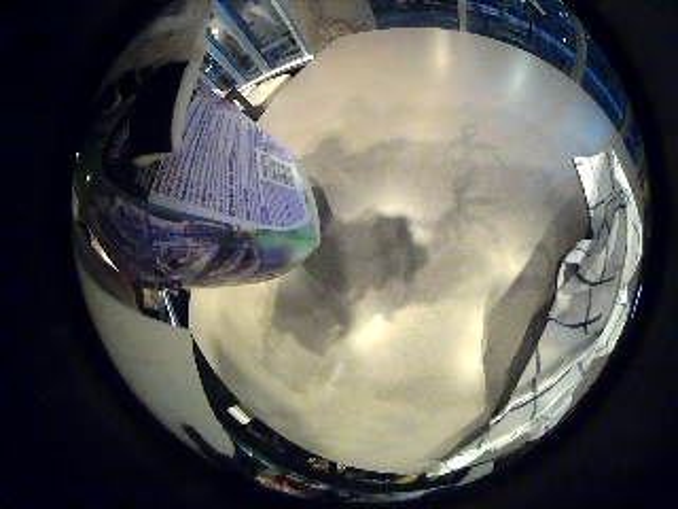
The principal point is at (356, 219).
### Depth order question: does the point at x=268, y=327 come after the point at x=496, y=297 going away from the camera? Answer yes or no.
Yes.

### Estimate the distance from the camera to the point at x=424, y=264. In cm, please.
11.5 cm.

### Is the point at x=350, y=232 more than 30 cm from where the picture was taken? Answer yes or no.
No.

